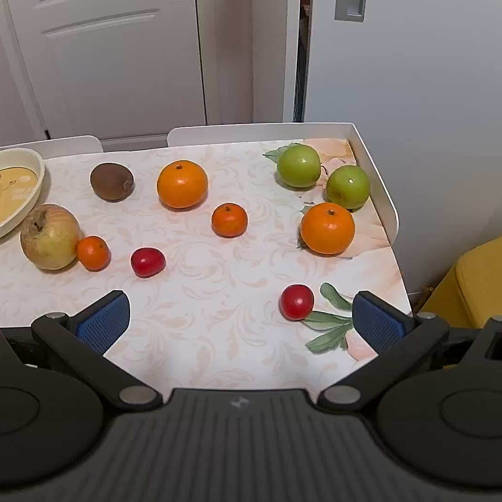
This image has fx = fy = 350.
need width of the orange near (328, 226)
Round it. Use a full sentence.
From the image, the width of the orange near (328, 226) is estimated at 6 cm.
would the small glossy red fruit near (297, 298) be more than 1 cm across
yes
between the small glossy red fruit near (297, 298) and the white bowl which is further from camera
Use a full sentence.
Given the small glossy red fruit near (297, 298) and the white bowl, the farther one from the lens is the white bowl.
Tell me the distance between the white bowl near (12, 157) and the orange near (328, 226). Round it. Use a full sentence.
distance from the white bowl near (12, 157) to the orange near (328, 226) is roughly 49 cm
